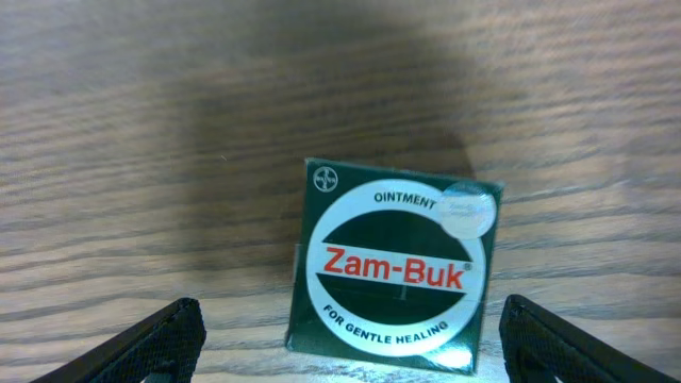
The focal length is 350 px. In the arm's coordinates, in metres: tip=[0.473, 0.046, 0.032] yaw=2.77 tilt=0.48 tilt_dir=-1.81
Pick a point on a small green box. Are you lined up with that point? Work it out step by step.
Small green box: at (394, 256)
Spot straight below the gripper: (343, 300)
Gap right in the picture ≈ 0.015 m
Gap up in the picture ≈ 0.013 m
Picture right, in the arm's axes = (cos(yaw), sin(yaw)) = (cos(2.77), sin(2.77)) = (-0.932, 0.363)
Picture up, in the arm's axes = (-sin(yaw), cos(yaw)) = (-0.363, -0.932)
Move = gap right × picture right + gap up × picture up = 0.015 × (-0.932, 0.363) + 0.013 × (-0.363, -0.932) = (-0.019, -0.007) m
Goal = tip + move = (0.473, 0.046) + (-0.019, -0.007) = (0.454, 0.039) m
Length of the move = √((-0.019)² + (-0.007)²) = 0.02025 m
Lined up (within 0.02 m)? 0.02025 ≥ 0.02, so no
